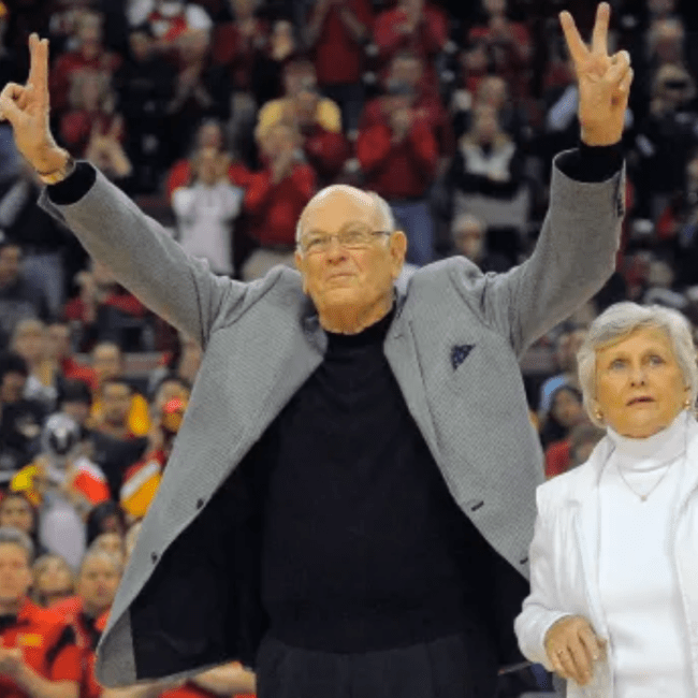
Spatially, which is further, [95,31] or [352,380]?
[95,31]

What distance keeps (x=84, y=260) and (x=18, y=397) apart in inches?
78.5

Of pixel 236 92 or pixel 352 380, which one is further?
pixel 236 92

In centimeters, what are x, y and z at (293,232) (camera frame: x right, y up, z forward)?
(-29, 61, 1261)

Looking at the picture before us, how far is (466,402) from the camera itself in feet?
15.9

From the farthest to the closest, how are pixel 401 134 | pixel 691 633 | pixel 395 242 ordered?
pixel 401 134 → pixel 395 242 → pixel 691 633

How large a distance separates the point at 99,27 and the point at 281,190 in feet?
8.09

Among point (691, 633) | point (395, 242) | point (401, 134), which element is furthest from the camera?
point (401, 134)

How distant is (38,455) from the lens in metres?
10.9

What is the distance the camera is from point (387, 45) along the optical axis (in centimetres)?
1442

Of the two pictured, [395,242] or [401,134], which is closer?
[395,242]

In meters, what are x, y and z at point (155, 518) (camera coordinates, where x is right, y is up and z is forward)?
(-0.40, -0.35, 4.96)

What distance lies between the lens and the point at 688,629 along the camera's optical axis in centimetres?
425

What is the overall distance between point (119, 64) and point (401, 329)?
9881mm

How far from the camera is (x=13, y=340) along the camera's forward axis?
12195 millimetres

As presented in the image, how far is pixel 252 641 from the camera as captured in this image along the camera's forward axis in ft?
16.7

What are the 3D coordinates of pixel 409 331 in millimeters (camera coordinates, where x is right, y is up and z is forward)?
(125, 37, 4965)

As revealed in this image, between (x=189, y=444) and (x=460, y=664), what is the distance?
71 centimetres

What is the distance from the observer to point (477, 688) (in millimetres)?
4891

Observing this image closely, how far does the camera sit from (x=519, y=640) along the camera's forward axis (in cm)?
451

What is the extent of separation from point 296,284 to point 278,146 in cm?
754

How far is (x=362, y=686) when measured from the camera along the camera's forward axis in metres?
4.82

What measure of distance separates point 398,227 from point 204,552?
7.72 meters
